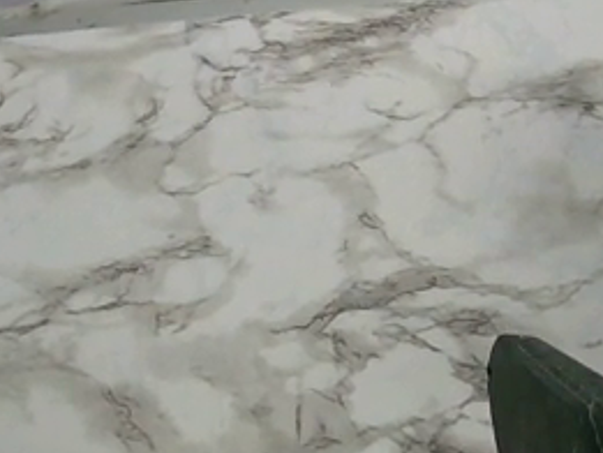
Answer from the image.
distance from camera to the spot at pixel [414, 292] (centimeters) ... 46
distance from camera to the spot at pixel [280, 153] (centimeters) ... 52
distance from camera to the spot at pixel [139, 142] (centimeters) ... 54
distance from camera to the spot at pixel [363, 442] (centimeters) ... 43
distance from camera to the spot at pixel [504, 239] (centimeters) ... 47
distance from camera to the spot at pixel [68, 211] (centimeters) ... 52
